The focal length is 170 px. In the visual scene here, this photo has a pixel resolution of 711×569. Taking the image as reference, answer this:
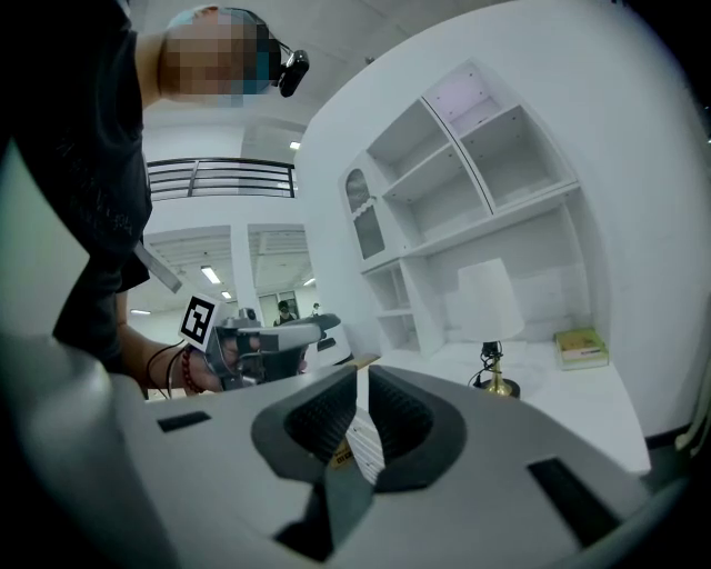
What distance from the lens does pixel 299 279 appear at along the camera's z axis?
434.4 centimetres

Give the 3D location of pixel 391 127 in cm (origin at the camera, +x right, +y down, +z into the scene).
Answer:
(16.8, -76.8, 64.7)

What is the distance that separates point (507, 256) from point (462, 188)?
37.2 cm

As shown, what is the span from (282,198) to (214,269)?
7.692 ft

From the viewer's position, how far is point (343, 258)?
155.2 cm

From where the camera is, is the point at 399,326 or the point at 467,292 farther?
the point at 399,326

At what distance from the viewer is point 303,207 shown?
2.23 m

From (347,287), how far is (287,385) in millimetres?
1500

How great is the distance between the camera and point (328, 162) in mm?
1559

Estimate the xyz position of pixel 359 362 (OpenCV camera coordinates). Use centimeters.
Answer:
(1.2, 57.1, 112.3)

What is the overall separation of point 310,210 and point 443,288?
188.9cm

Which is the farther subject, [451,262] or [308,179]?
[308,179]

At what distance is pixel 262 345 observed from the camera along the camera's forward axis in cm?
18.4

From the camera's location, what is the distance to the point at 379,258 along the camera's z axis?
2.702 feet

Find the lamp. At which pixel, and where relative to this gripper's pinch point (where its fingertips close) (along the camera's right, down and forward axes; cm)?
(489, 302), offset (28.8, -0.9, 19.7)

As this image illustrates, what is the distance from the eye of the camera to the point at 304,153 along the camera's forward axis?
6.705ft

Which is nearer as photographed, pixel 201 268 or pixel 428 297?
pixel 428 297

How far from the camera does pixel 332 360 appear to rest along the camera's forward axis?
1261 millimetres
